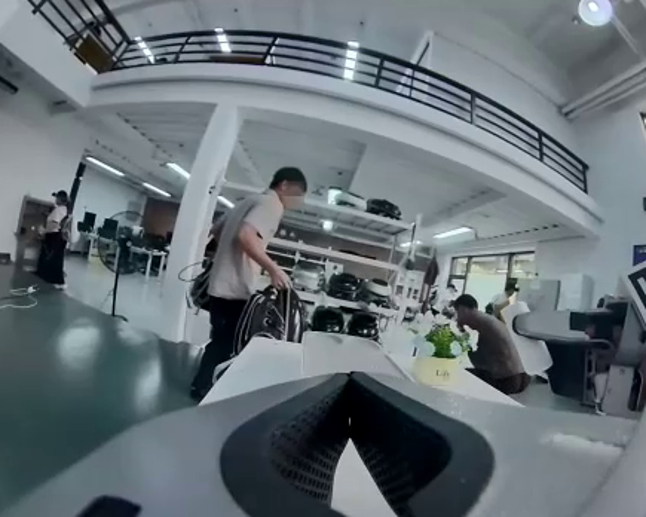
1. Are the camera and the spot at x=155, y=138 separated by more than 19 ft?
No
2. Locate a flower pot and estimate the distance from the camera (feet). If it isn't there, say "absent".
x=438, y=364, 1.6 ft
